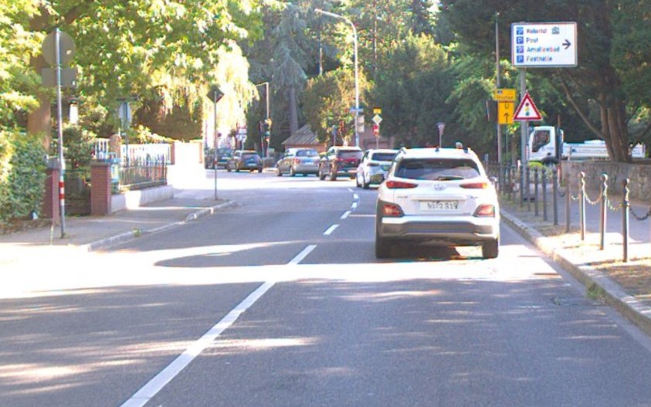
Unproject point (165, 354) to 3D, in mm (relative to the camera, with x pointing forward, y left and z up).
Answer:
(9461, 1175, -1065)

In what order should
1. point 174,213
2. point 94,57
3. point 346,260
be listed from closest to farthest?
point 346,260
point 174,213
point 94,57

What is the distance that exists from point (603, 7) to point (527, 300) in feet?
97.0

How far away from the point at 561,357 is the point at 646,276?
5.06m

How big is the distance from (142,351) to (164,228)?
17.4 m

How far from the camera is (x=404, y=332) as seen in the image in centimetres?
1059

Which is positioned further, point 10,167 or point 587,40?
point 587,40

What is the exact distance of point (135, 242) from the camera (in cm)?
2285

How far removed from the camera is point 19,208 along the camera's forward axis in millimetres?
24151

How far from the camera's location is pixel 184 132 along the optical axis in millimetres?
60972

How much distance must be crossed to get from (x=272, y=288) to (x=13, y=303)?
269cm

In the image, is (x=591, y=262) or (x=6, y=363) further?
(x=591, y=262)

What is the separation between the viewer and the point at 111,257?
19.2 m

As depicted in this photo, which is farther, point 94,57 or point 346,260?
point 94,57

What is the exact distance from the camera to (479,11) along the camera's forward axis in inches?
1760

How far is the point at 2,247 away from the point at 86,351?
10.8 metres

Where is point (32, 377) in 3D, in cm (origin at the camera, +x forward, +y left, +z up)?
(878, 199, -113)

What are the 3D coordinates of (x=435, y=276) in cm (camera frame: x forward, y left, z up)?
(1509, -134, -85)

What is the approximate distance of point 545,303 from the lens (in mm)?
12607

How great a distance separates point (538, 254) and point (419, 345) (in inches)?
355

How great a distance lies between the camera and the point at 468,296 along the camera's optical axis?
1309 centimetres

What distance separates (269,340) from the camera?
33.3 ft

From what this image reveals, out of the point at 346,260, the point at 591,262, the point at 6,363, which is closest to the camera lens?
the point at 6,363
